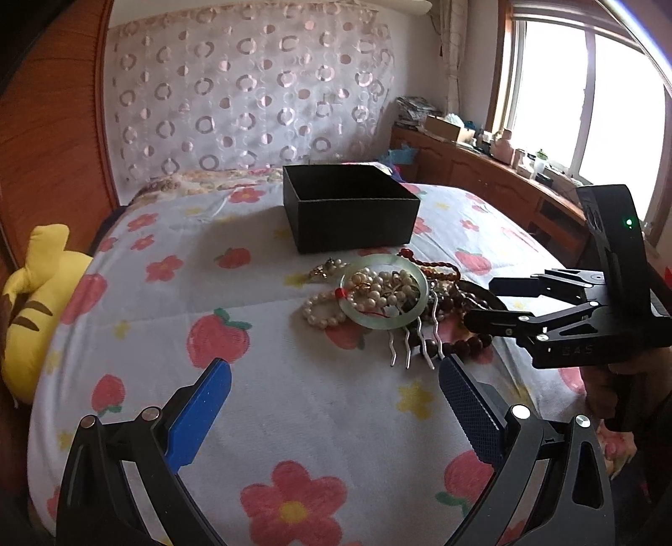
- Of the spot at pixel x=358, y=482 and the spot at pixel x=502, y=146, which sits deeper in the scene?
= spot at pixel x=502, y=146
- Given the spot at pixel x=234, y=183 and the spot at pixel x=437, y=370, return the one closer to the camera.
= spot at pixel x=437, y=370
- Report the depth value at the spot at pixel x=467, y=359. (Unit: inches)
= 6.8
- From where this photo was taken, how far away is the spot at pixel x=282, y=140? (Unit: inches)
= 70.9
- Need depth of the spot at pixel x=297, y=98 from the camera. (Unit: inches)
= 62.9
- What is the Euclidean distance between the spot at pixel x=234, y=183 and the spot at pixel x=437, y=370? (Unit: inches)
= 48.5
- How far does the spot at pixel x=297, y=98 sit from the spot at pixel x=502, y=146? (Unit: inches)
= 60.1
